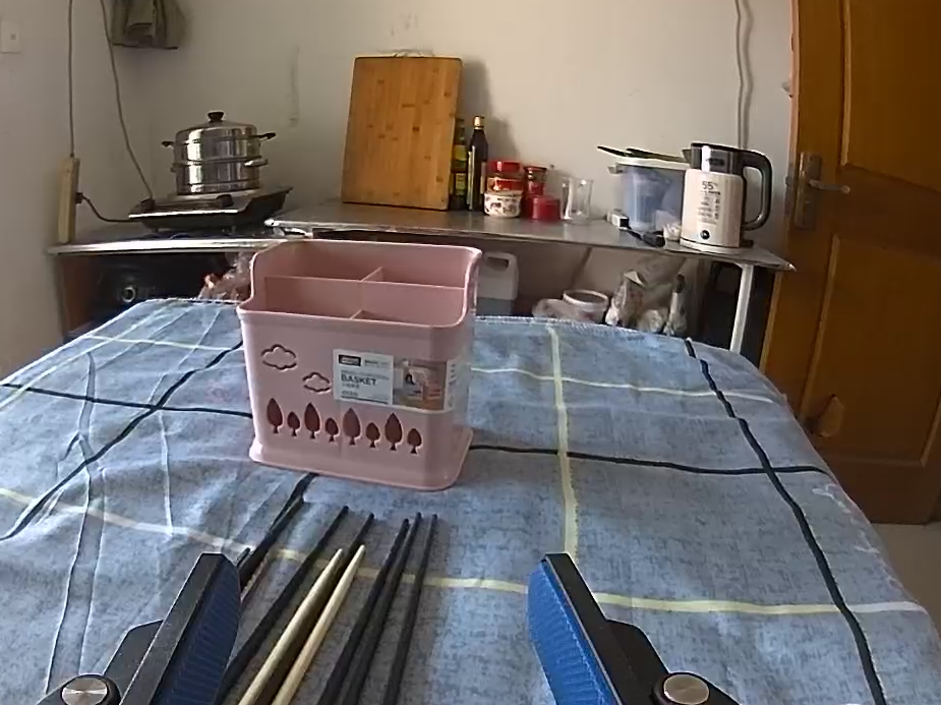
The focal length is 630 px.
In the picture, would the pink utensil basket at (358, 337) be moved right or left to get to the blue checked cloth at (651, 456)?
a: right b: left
a: right
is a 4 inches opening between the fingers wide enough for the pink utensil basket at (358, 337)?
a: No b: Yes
a: No
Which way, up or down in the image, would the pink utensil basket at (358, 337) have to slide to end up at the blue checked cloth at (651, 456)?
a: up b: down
b: down
